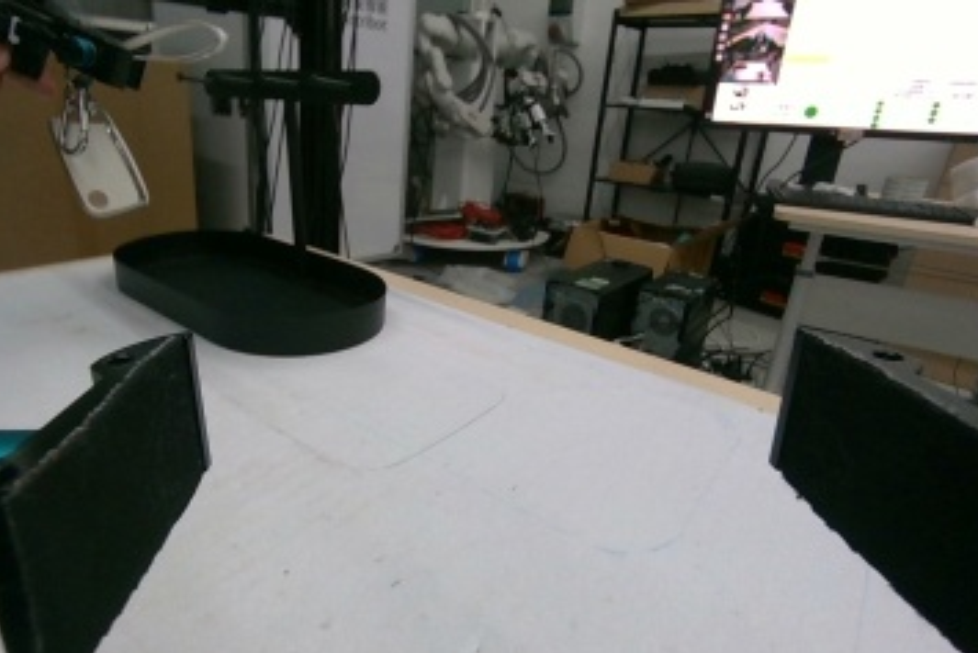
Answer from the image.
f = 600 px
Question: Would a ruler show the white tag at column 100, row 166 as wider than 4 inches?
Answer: No.

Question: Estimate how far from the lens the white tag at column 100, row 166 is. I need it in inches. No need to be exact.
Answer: 15 inches.

